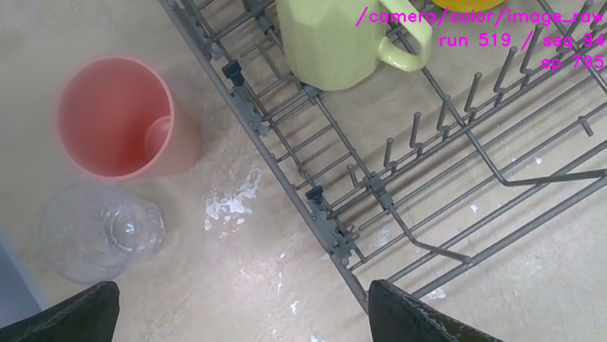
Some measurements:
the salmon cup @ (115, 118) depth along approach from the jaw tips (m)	0.223
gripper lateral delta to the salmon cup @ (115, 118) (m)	left: 0.118
